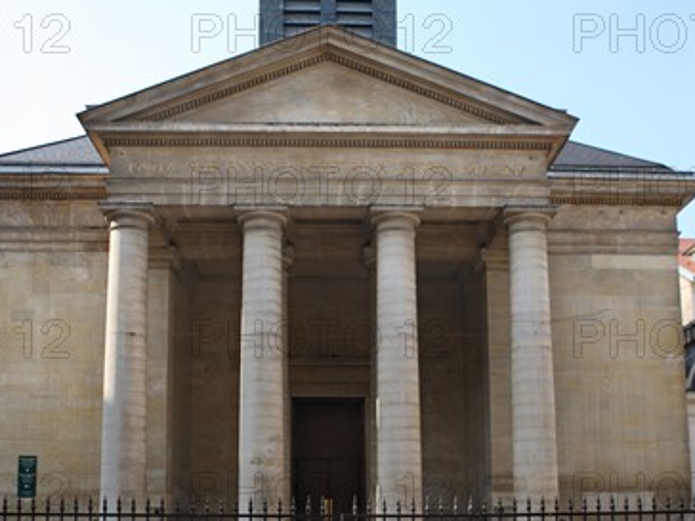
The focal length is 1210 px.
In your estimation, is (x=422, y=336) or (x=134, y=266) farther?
(x=422, y=336)

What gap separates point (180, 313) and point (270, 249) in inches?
235

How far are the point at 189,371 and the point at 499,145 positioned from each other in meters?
11.5

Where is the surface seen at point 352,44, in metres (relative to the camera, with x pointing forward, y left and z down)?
(28.80, -0.11, -5.13)

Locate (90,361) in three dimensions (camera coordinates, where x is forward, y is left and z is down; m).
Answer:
(31.28, 6.56, 2.58)

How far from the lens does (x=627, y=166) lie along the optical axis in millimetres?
33118

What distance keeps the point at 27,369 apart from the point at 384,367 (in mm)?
9819

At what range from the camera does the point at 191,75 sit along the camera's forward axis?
92.7 ft

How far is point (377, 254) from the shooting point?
28.5 meters

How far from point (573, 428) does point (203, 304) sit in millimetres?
11146

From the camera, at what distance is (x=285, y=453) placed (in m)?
30.6

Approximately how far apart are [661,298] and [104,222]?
14.8 meters

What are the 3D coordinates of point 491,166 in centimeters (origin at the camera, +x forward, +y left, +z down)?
(2856, -340, -221)

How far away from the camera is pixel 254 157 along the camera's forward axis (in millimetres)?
28382

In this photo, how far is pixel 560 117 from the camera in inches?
1110

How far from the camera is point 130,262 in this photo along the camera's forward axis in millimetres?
27826

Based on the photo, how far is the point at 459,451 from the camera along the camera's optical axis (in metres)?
34.5

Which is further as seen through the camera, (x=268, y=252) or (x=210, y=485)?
(x=210, y=485)

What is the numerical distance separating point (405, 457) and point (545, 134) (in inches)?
319

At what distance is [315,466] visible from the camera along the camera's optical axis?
119 feet
